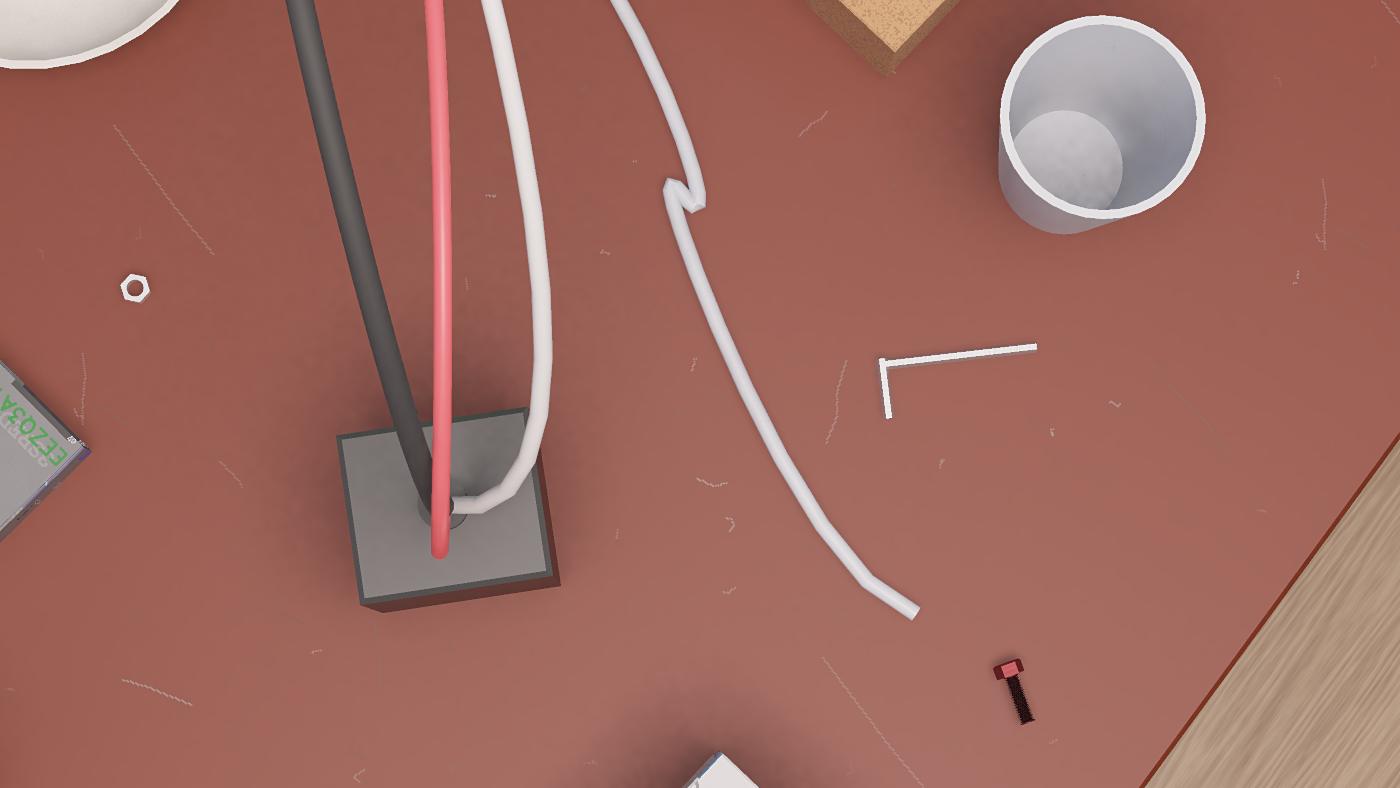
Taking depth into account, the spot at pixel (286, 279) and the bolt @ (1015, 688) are 0.31 m apart.
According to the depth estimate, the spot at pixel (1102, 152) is 1.29 m from the camera.
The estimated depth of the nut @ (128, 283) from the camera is 1.29 m.
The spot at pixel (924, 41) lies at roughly 1.30 m from the camera.
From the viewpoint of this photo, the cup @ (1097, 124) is 1.30 m away.
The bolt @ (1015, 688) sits 1.27 m from the camera.
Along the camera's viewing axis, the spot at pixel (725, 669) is 1.28 m out.
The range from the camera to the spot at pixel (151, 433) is 1.28 m.
